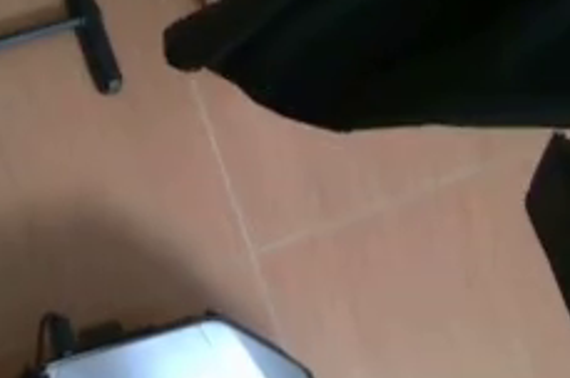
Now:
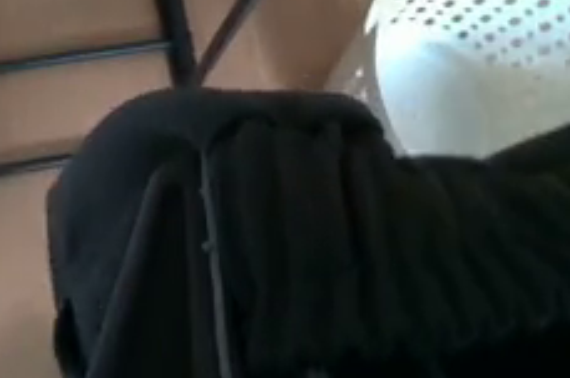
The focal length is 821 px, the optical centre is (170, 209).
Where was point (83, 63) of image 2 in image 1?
out of view
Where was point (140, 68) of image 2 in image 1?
out of view
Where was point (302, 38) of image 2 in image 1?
out of view
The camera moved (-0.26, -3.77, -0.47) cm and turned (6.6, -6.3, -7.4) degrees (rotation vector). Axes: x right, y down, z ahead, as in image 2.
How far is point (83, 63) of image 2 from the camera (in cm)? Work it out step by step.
In image 1: out of view, so can't triangulate
Depth by eye ≈ 130.7 cm
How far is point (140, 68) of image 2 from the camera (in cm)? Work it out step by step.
In image 1: out of view, so can't triangulate
Depth by eye ≈ 132.2 cm
